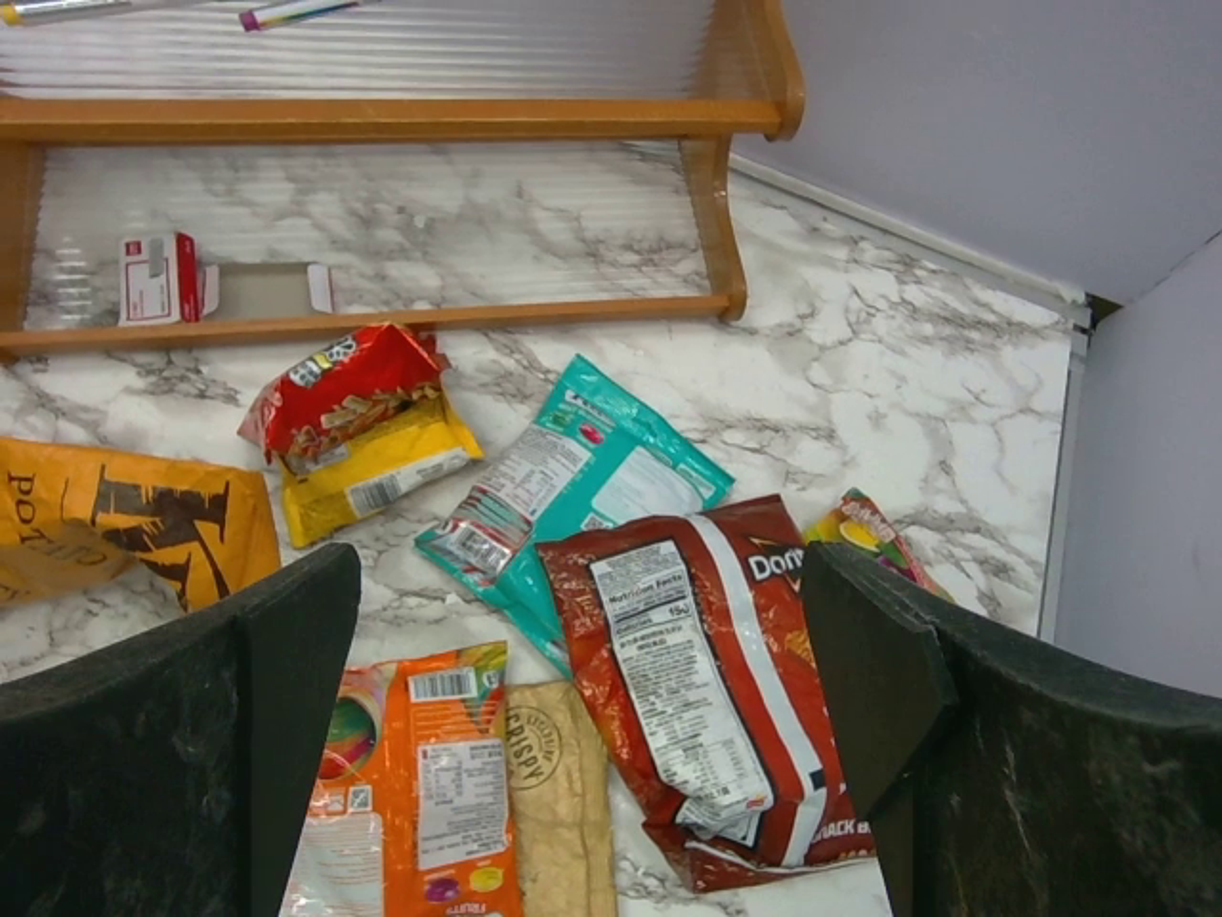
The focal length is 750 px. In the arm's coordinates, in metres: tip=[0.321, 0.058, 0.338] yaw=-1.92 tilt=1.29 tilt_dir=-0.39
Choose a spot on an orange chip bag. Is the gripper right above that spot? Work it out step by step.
Orange chip bag: at (409, 830)
Where the gripper would land: (521, 708)
Offset right in the image ≈ -0.055 m
Offset up in the image ≈ -0.062 m
Image right, in the arm's axes = (cos(yaw), sin(yaw)) = (cos(-1.92), sin(-1.92)) = (-0.342, -0.940)
Image up, in the arm's axes = (-sin(yaw), cos(yaw)) = (0.940, -0.342)
Move = offset right * image right + offset up * image up = -0.055 * (-0.342, -0.940) + (-0.062) * (0.940, -0.342) = (-0.039, 0.073) m
Target = tip + move = (0.321, 0.058) + (-0.039, 0.073) = (0.282, 0.131) m
Distance to move = sqrt((-0.039)^2 + 0.073^2) = 0.083 m
Lined up (within 0.02 m)? 0.083 >= 0.02, so no
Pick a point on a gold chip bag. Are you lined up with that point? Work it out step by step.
Gold chip bag: at (426, 440)
Where the gripper would land: (521, 708)
Offset right in the image ≈ -0.065 m
Offset up in the image ≈ 0.155 m
Image right, in the arm's axes = (cos(yaw), sin(yaw)) = (cos(-1.92), sin(-1.92)) = (-0.342, -0.940)
Image up, in the arm's axes = (-sin(yaw), cos(yaw)) = (0.940, -0.342)
Move = offset right * image right + offset up * image up = -0.065 * (-0.342, -0.940) + 0.155 * (0.940, -0.342) = (0.168, 0.008) m
Target = tip + move = (0.321, 0.058) + (0.168, 0.008) = (0.489, 0.066) m
Distance to move = sqrt(0.168^2 + 0.008^2) = 0.168 m
Lined up (within 0.02 m)? 0.168 >= 0.02, so no
